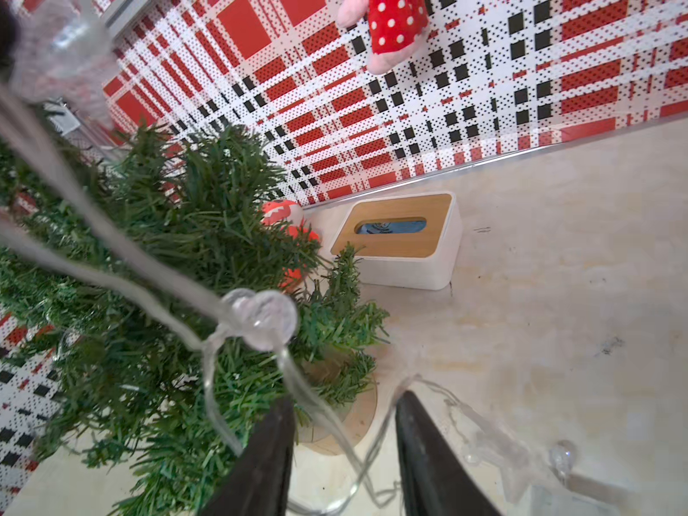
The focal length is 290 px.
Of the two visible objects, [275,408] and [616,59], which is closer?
[275,408]

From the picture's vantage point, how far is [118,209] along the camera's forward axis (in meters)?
0.17

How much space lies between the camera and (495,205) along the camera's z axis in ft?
1.45

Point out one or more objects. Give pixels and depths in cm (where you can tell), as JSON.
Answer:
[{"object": "tissue box", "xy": [399, 241], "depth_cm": 40.2}, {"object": "round bulb", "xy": [266, 319]}]

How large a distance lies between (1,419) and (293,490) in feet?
2.19

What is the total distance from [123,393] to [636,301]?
0.43m

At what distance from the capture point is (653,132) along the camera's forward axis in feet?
1.29

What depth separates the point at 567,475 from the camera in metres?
0.23

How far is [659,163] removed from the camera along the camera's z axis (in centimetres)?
36.2

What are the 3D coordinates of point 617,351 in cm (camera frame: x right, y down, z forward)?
(25.0, 8.0, 26.7)

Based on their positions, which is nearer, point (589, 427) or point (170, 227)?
point (170, 227)

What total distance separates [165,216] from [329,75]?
0.46m

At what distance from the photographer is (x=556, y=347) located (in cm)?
29.1

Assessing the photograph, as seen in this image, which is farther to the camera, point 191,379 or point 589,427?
point 589,427

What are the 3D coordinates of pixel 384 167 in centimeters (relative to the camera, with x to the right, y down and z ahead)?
(9.0, -18.9, 64.0)

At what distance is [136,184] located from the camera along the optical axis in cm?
17.7

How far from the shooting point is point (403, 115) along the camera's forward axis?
0.55 metres

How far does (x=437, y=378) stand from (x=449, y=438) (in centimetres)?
5.6
